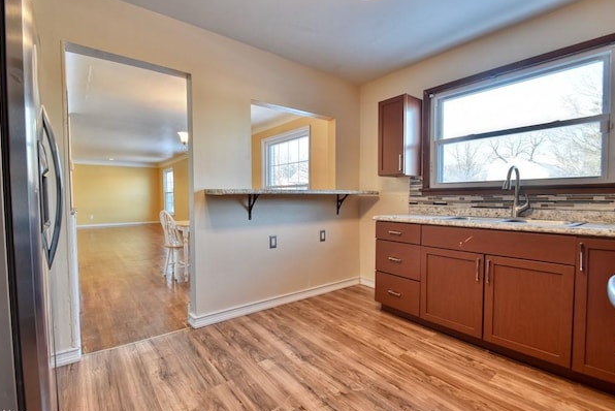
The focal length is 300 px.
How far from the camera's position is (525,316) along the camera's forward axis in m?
1.84

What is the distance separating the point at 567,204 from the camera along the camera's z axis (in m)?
2.10

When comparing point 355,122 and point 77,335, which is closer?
point 77,335

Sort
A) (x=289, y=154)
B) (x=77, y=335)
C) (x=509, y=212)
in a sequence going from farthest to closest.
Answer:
(x=289, y=154)
(x=509, y=212)
(x=77, y=335)

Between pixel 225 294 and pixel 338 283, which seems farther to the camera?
pixel 338 283

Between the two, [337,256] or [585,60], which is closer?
[585,60]

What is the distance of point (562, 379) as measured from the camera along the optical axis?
174 centimetres

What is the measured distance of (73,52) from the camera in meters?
1.90

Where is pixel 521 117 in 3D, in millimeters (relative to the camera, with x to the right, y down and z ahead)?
(1679, -692, 2370)

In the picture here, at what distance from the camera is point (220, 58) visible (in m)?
2.44

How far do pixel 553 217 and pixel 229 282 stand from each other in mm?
2529

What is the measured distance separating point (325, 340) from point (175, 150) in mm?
6997

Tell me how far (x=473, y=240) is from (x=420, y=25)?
1.66 m

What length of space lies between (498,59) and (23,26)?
2.93 meters

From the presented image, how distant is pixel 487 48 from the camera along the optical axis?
2.50 metres

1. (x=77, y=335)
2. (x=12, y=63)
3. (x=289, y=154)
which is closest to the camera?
(x=12, y=63)

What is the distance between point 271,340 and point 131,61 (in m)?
2.23

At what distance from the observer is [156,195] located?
37.5 feet

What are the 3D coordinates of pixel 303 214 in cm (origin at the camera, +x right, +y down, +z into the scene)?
(-4, 9, 306)

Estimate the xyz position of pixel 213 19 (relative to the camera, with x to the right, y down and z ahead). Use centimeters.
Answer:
(-71, -139, 219)

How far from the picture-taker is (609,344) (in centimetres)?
156

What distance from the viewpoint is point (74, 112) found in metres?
4.30

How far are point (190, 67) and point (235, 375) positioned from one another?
86.8 inches
